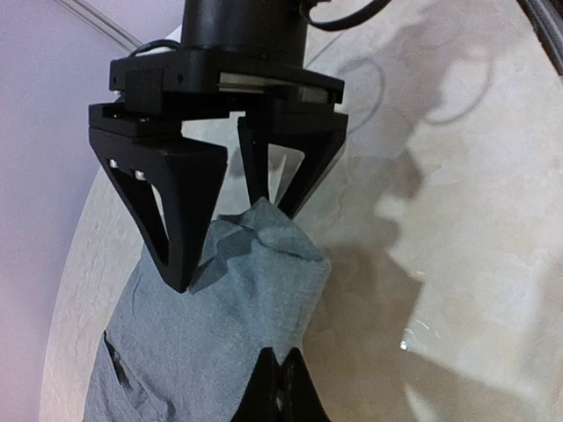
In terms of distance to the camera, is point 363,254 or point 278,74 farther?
point 363,254

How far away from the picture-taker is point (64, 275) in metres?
0.464

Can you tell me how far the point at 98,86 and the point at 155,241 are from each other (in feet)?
2.090

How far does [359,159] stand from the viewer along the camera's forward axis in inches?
6.93

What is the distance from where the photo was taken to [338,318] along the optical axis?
0.145 metres

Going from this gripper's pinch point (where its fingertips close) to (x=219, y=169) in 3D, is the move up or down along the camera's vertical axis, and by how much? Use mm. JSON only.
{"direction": "up", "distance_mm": 64}

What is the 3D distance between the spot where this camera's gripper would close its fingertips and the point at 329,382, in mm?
60

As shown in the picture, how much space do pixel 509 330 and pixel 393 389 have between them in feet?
0.192

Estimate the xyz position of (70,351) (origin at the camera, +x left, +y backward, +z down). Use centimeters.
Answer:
(31.3, -33.8, 21.8)

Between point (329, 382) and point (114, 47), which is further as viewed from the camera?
point (114, 47)

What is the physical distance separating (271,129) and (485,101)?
12.8cm

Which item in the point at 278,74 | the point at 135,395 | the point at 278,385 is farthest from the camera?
the point at 135,395

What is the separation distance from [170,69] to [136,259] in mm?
266

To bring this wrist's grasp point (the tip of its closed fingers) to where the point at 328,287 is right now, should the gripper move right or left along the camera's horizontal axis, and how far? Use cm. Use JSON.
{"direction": "right", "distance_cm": 2.6}

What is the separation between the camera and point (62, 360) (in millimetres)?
353

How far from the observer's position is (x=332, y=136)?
0.149 metres

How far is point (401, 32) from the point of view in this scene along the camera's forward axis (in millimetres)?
196

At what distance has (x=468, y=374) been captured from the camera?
0.096 meters

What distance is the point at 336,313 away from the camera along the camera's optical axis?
0.147 meters

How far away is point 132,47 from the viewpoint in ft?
2.013

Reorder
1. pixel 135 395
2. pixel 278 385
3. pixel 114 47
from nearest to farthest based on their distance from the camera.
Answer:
pixel 278 385 < pixel 135 395 < pixel 114 47

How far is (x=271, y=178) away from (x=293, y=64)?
4.40 inches

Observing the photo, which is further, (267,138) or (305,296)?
(267,138)

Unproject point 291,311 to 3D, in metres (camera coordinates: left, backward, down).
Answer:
(-0.004, -0.089, 0.032)

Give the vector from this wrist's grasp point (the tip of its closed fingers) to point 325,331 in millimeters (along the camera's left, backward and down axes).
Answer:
(-24, -53, 12)

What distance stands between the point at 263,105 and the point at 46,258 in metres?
0.605

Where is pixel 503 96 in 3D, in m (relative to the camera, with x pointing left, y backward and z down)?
(-0.128, -0.130, -0.063)
